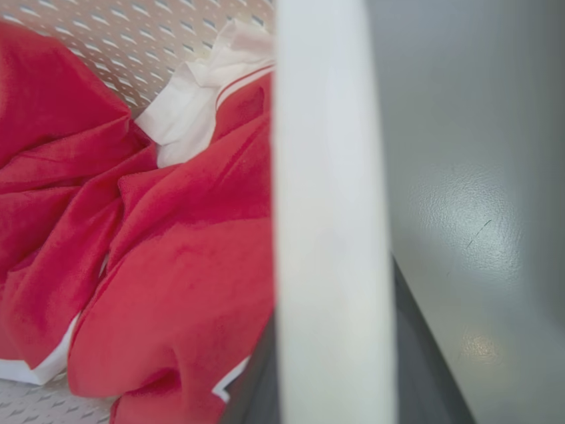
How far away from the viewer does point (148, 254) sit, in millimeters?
175 millimeters
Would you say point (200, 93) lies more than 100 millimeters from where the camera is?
yes
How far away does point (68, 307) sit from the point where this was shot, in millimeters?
189 millimeters
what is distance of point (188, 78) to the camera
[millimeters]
194 millimeters
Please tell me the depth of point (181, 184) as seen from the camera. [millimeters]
164 millimeters
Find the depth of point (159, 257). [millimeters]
171 millimeters
